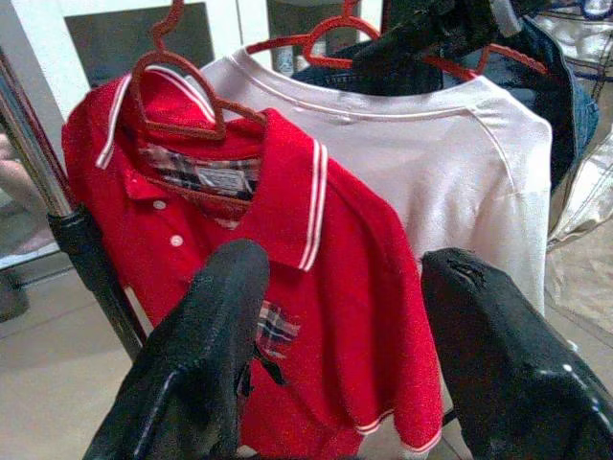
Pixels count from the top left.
**Question:** the depth at the spot at (391, 139), in cm? No need to be exact. Digits only.
**Answer:** 36

**Question:** What is the depth value of the spot at (484, 208), in cm? No need to be exact. Digits only.
**Answer:** 35

**Question:** depth from camera for the spot at (192, 293)
Measure in cm. No need to be exact. Digits only.
**Answer:** 7

**Question:** What is the direct line distance between the spot at (391, 139) and the spot at (548, 94), in cm? No need to be exact. Digits only.
**Answer:** 20

**Question:** Let me know the depth of the spot at (522, 127). Measure in cm. No need to be exact. Digits only.
**Answer:** 32

**Question:** For this image, determine the depth of the spot at (488, 102). Measure in cm. No need to be exact. Digits only.
**Answer:** 32

**Question:** The spot at (548, 94) or the spot at (170, 326): which one is nearer the camera?
**Answer:** spot at (170, 326)

